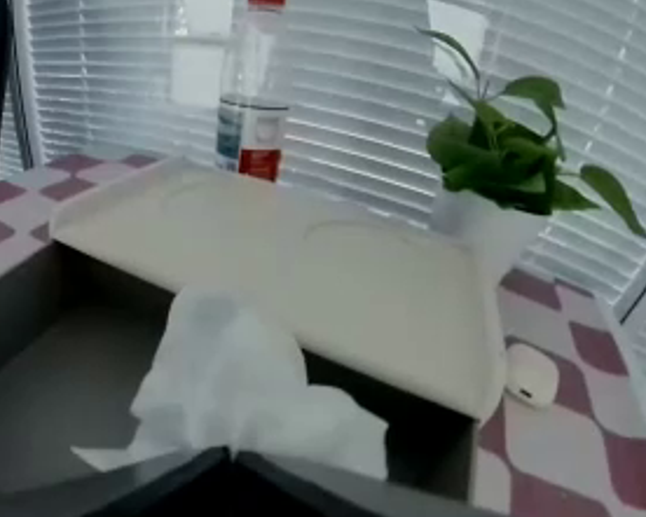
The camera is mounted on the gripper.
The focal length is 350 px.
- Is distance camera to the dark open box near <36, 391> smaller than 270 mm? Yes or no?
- yes
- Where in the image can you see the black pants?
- black pants not visible
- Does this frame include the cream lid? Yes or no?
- yes
